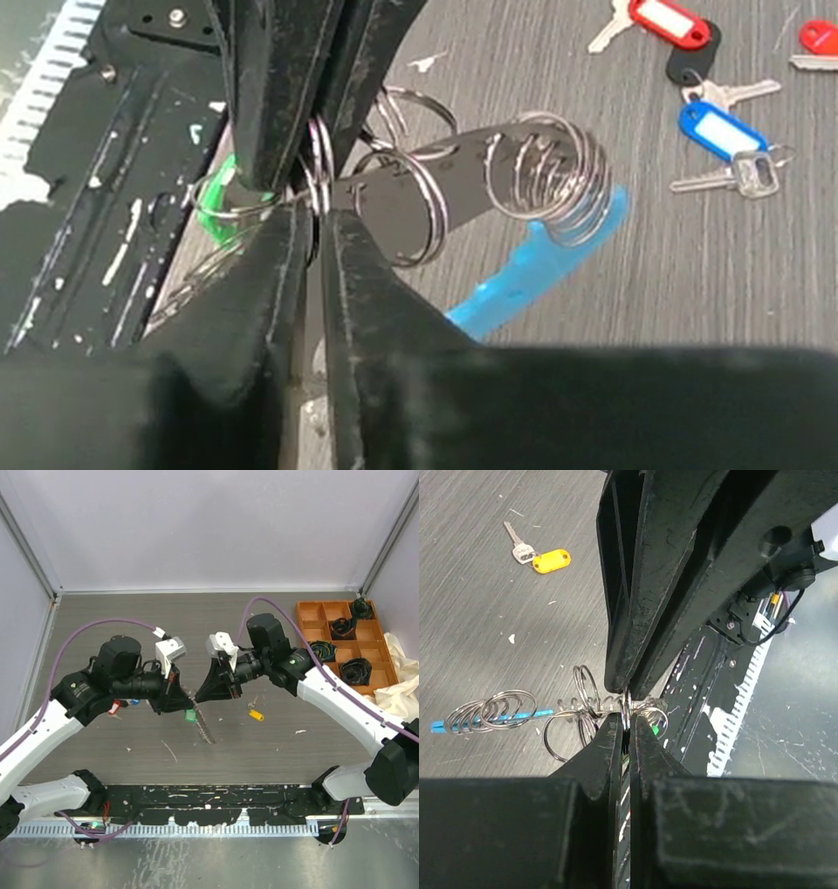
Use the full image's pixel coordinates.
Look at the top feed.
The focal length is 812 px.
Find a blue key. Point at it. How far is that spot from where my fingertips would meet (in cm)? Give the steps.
Where the fingertips would meet: pixel (314, 224), depth ~ 14.9 cm
Blue key: pixel (725, 136), depth ~ 42.4 cm
Ahead = object depth - fingertip depth = 42.4 - 14.9 = 27.5 cm
Right of the fingertips ~ 21.2 cm
Down from the fingertips ~ -1.3 cm
Total distance = sqrt(ahead**2 + right**2 + down**2) = sqrt(27.5**2 + 21.2**2 + (-1.3)**2) = 34.7 cm
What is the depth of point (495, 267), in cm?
40.7
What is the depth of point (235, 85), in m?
0.157
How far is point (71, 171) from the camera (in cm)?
45.5
